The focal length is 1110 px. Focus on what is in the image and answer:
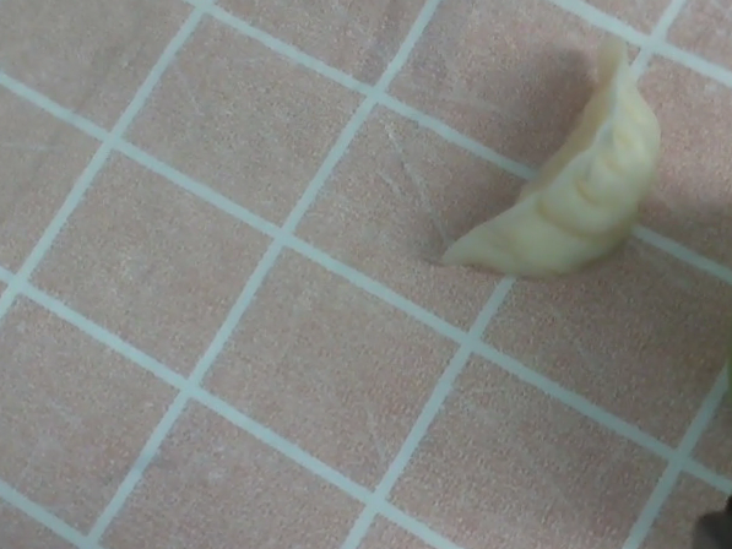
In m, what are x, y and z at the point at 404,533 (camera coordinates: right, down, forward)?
(0.008, 0.054, 0.228)

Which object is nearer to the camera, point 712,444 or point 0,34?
point 712,444

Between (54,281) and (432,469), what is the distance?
0.10 m

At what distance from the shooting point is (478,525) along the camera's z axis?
0.745 ft

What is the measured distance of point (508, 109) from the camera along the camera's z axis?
0.25 meters

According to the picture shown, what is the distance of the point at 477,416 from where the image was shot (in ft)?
0.77

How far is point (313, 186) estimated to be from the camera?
252 millimetres

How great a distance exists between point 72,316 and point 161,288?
0.069ft

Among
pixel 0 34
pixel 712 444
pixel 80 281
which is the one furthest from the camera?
pixel 0 34

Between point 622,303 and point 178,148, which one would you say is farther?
point 178,148

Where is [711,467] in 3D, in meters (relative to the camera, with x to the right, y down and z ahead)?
(0.070, 0.039, 0.226)

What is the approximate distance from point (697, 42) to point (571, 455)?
9.7 cm

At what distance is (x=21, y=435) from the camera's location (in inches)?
9.52

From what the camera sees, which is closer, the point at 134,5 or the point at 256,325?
the point at 256,325

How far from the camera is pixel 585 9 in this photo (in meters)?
0.26

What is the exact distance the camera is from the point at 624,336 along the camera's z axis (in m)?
0.24

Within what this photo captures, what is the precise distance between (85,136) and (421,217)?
0.269 ft

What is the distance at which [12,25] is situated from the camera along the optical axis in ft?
0.89

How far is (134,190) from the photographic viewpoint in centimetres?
25.6

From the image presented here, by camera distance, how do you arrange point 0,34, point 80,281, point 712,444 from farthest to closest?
point 0,34 → point 80,281 → point 712,444

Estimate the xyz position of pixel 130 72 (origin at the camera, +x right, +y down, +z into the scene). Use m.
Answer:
(-0.056, -0.048, 0.265)

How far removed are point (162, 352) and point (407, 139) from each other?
0.07 meters

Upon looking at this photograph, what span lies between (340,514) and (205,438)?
0.110 ft
